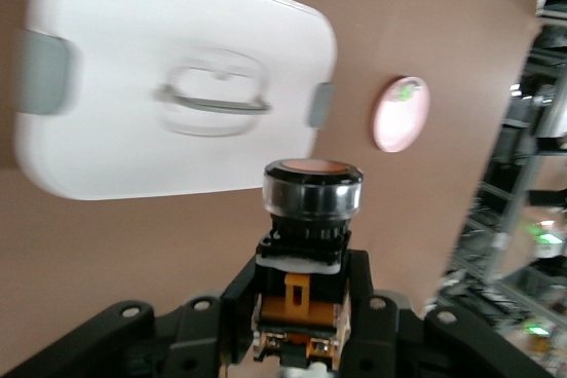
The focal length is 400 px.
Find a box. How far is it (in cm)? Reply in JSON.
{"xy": [123, 130], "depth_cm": 37.5}
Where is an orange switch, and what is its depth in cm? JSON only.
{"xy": [309, 234], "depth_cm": 13.1}
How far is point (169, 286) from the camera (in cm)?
65.7
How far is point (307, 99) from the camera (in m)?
0.52
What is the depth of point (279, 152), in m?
0.52
